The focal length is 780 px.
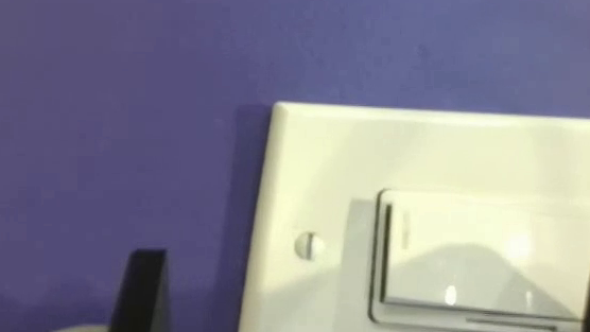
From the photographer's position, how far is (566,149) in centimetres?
19.3

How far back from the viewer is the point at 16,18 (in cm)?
23.4

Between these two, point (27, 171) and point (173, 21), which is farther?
point (173, 21)

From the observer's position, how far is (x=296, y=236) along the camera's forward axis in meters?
0.188

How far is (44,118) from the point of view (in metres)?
0.214

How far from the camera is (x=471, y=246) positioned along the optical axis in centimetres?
18.1

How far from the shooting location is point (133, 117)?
212mm

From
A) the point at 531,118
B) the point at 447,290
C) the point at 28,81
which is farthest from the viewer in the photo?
the point at 28,81

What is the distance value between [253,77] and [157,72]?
0.091ft

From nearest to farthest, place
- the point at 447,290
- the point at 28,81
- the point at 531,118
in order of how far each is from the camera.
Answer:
1. the point at 447,290
2. the point at 531,118
3. the point at 28,81

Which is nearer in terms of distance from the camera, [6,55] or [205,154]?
[205,154]

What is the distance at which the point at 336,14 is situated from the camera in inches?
8.89

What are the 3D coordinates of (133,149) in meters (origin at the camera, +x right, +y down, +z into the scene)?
(-0.044, -0.005, 0.207)

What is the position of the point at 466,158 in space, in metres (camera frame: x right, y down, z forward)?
(0.041, -0.002, 0.194)

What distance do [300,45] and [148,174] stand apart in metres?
0.057

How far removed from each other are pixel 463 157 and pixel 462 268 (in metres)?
0.030

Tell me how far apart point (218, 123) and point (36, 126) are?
0.168 ft

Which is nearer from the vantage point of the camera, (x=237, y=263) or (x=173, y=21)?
(x=237, y=263)

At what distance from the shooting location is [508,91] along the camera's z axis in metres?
0.208

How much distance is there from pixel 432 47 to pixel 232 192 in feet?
0.226

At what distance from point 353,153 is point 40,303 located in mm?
86

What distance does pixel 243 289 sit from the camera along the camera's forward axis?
0.186 metres

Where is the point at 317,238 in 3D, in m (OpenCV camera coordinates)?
(0.005, 0.017, 0.187)
